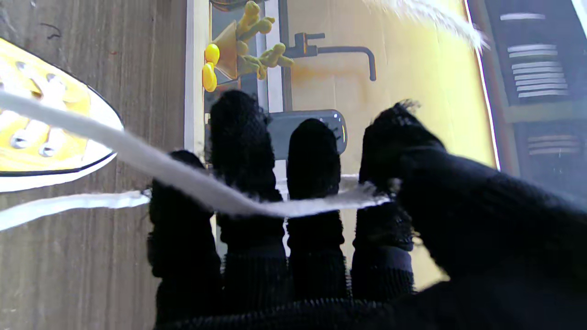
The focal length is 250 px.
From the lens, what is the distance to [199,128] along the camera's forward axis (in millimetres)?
448

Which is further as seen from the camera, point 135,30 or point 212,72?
point 212,72

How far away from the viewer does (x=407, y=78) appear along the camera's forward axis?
1.613 ft

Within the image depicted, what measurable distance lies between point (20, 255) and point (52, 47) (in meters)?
0.161

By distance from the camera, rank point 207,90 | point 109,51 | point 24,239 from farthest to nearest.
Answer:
point 207,90
point 109,51
point 24,239

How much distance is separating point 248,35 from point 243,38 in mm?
13

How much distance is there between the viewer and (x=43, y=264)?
7.66 inches

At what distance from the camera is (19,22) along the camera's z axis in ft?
0.558

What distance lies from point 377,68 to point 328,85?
105mm

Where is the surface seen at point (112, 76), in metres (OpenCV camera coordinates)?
(-0.193, -0.100, 0.267)

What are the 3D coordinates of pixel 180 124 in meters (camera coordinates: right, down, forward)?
(-0.192, -0.077, 0.435)

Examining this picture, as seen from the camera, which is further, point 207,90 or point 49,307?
point 207,90

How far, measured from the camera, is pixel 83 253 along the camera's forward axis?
236mm

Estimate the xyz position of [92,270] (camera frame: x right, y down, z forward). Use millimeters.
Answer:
(-199, 101, 247)

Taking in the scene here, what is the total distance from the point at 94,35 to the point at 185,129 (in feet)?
0.699

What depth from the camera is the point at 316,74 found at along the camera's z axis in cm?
48.1

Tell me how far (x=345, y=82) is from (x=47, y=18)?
0.417 meters

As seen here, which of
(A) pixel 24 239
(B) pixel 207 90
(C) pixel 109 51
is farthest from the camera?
(B) pixel 207 90

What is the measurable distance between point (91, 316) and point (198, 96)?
1.151 ft

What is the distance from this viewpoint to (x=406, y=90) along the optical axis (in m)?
0.487

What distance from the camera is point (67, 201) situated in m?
0.217

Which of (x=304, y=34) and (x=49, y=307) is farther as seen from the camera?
(x=304, y=34)

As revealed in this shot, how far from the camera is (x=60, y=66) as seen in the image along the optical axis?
7.96 inches
